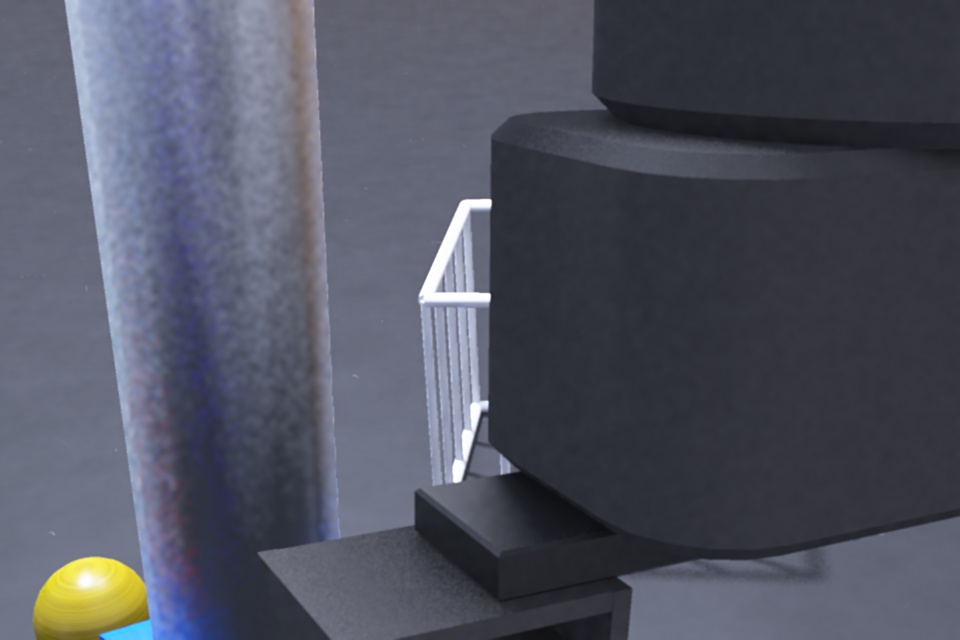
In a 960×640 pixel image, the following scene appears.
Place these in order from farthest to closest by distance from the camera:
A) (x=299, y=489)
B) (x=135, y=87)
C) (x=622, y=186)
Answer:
(x=299, y=489) → (x=135, y=87) → (x=622, y=186)

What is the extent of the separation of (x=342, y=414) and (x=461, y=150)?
0.781 meters

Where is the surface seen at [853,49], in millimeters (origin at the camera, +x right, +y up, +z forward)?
(38, 27, 139)

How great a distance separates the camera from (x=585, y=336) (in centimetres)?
15.1

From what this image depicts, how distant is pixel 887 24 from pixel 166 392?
0.949 feet

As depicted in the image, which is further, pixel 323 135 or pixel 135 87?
pixel 323 135

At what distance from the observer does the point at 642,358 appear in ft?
0.470

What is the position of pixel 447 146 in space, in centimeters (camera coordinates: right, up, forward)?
(-4.4, 23.2, 184.1)

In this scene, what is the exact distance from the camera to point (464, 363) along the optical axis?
102.2 cm

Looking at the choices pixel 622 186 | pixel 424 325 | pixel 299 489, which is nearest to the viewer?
pixel 622 186

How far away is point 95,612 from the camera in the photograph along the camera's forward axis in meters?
0.767

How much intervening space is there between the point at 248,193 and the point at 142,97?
3.7cm

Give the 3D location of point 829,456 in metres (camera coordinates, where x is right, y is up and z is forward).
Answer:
(0.037, -0.014, 0.145)

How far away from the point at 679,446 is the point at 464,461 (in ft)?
2.837

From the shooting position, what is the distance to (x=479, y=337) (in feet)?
4.052

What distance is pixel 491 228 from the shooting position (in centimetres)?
17.0

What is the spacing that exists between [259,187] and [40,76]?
2.183 metres

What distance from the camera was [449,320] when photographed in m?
0.958

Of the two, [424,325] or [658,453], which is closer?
[658,453]

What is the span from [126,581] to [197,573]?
38.9 centimetres

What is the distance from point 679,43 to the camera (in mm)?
149

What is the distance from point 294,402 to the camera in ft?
1.322
